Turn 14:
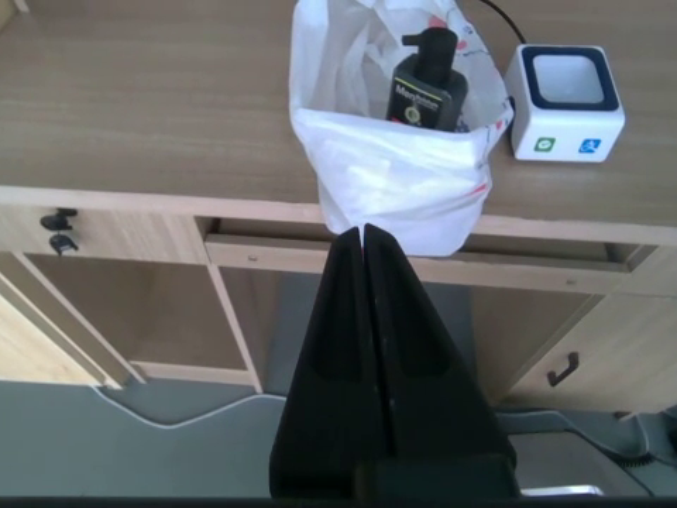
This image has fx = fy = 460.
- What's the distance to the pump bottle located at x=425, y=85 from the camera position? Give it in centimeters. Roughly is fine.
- 38 centimeters
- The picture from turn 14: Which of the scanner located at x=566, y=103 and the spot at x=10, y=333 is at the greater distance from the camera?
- the spot at x=10, y=333
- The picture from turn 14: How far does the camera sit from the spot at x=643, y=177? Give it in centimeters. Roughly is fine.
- 48 centimeters
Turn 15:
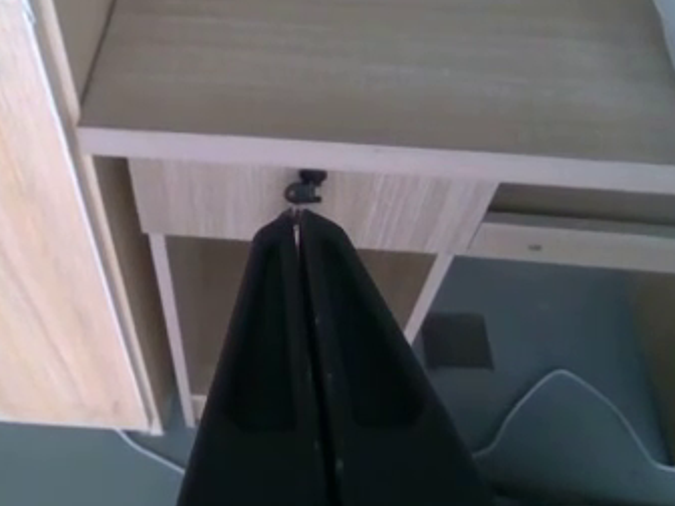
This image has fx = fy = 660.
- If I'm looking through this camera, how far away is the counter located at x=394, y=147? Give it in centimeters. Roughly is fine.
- 46 centimeters
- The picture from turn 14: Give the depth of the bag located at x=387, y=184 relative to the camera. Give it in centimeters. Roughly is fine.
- 36 centimeters
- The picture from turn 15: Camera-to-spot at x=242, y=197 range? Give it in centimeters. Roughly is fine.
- 51 centimeters
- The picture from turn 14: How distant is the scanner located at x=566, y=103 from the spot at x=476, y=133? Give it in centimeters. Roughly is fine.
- 16 centimeters
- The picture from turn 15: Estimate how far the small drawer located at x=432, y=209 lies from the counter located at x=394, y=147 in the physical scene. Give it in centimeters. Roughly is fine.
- 9 centimeters
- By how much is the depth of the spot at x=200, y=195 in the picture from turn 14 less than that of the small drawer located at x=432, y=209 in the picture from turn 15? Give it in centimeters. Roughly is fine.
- 10 centimeters
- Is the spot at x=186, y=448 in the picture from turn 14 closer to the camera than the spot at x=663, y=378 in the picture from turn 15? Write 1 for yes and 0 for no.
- 1
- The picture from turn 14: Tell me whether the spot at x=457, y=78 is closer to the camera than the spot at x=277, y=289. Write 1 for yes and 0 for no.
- 1
